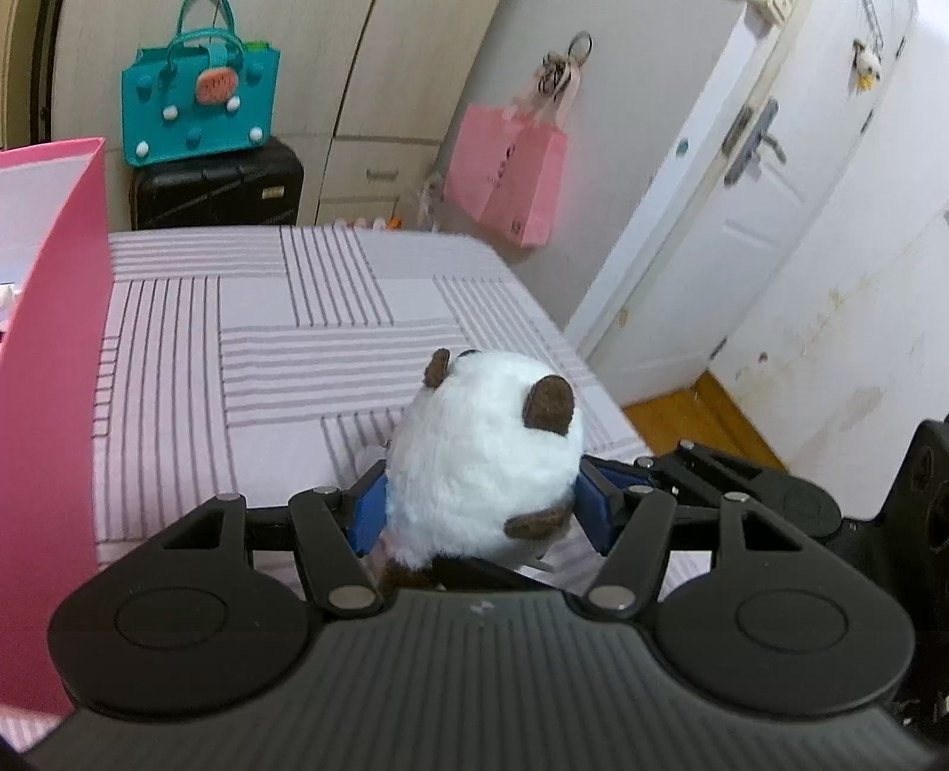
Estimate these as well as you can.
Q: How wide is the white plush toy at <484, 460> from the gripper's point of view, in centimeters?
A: 5.7 centimeters
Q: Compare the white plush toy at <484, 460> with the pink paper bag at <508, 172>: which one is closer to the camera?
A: The white plush toy
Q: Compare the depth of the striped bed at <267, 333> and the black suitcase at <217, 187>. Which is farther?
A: The black suitcase
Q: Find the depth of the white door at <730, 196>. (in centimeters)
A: 79.8 centimeters
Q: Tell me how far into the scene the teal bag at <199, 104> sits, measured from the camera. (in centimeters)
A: 54.2 centimeters
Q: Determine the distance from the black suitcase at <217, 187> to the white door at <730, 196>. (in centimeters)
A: 102.5 centimeters
